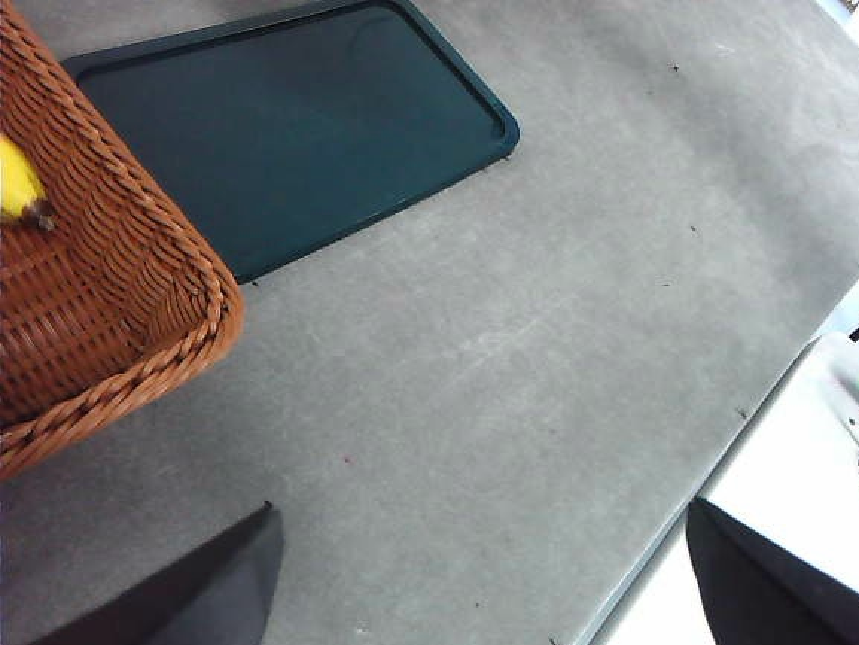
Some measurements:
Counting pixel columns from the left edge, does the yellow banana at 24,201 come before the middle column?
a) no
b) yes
b)
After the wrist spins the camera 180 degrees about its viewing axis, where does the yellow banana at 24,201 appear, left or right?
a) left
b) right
b)
